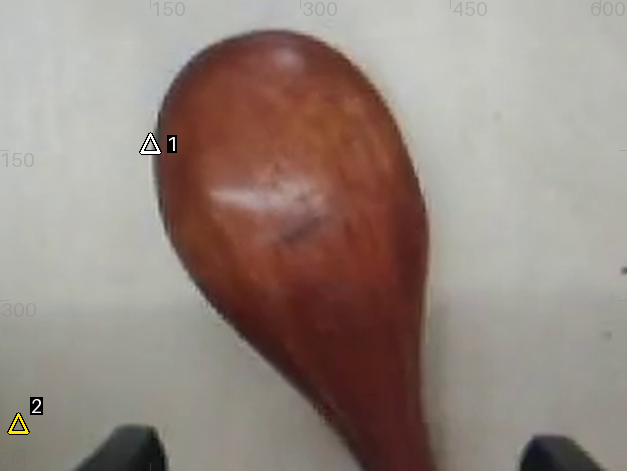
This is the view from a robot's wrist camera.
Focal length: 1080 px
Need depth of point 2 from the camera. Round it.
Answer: approximately 17 centimeters
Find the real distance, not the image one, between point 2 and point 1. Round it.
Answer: approximately 5 centimeters
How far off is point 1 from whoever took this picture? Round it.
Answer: approximately 17 centimeters
